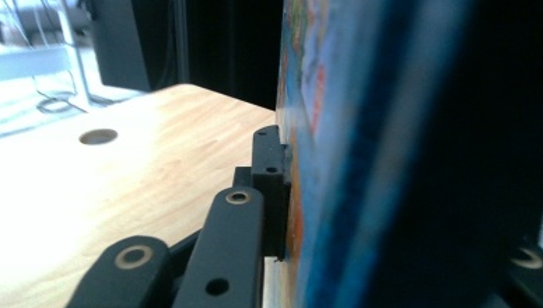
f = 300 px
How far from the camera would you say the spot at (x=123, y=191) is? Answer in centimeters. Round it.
34cm, roughly.

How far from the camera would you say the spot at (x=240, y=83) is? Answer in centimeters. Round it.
161cm, roughly.

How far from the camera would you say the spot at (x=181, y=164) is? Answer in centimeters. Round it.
39cm, roughly.

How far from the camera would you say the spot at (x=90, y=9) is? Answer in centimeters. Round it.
173cm, roughly.

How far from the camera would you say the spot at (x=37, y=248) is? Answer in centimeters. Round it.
26cm, roughly.

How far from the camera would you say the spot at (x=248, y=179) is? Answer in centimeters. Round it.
11cm, roughly.

